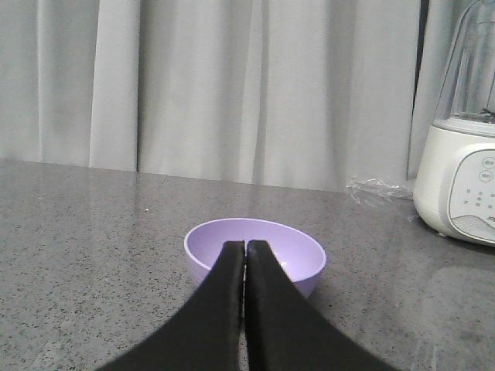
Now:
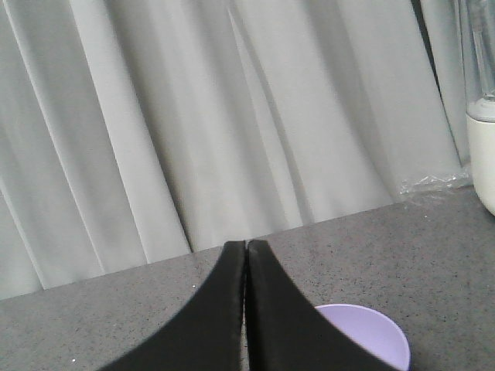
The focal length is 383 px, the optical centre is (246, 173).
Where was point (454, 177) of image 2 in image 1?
[397, 186]
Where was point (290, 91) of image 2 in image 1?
[286, 54]
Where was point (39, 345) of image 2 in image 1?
out of view
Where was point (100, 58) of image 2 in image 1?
out of view
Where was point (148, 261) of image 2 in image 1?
[91, 165]
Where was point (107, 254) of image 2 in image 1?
[51, 143]
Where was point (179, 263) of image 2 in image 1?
[123, 178]
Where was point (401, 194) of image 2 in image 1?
[346, 187]
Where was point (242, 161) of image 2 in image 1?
[218, 102]
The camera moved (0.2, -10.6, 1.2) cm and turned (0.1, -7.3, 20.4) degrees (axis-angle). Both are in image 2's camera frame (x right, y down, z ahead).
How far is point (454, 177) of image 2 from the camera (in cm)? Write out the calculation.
In image 1: (397, 186)
Lens distortion: small
Without the rotation = (397, 186) rotated by (-0.1, 7.3, -20.4) degrees = (450, 122)
Shift in y = 122 - 177 = -55 px
Pixels from centre = 122 - 173 = -51 px
Depth = (focal length * move down - pixels from centre * move ahead) / shift = (383 * (-10.6) - (-51) * 1.2) / (-55) = (-4059.8 - (-61.2)) / (-55) = -3998.6 / (-55) = 72.7 cm
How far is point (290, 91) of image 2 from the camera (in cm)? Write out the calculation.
In image 1: (286, 54)
Lens distortion: small
Without the rotation = (286, 54) rotated by (-0.1, 7.3, -20.4) degrees = (290, 38)
Shift in y = 38 - 91 = -53 px
Pixels from centre = 38 - 173 = -135 px
Depth = (focal length * move down - pixels from centre * move ahead) / shift = (383 * (-10.6) - (-135) * 1.2) / (-53) = (-4059.8 - (-162)) / (-53) = -3897.8 / (-53) = 73.5 cm
